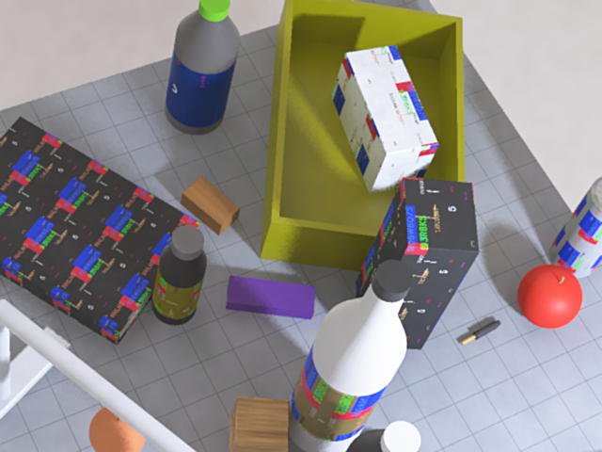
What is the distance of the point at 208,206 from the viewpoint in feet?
4.534

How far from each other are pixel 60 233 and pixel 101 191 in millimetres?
64

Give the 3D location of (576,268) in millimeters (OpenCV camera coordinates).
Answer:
(293, 46, 1422)

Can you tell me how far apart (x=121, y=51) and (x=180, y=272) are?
4.568ft

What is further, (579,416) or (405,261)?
(579,416)

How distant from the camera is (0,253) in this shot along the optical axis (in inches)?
51.50

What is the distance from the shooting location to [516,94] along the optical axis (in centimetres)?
268.2

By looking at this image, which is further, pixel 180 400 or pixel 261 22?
pixel 261 22

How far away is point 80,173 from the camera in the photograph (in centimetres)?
137.0

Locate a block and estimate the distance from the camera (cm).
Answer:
[259, 425], 124.1 cm

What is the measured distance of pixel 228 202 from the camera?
4.555 feet

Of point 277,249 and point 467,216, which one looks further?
point 277,249

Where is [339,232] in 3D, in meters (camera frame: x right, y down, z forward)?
(0.038, 0.006, 1.333)

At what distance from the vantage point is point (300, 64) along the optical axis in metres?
1.520

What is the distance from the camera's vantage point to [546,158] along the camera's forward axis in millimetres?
2615

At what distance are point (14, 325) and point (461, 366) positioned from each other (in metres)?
0.488

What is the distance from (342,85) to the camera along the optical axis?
4.797 ft

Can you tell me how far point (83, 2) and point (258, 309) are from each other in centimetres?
141.5
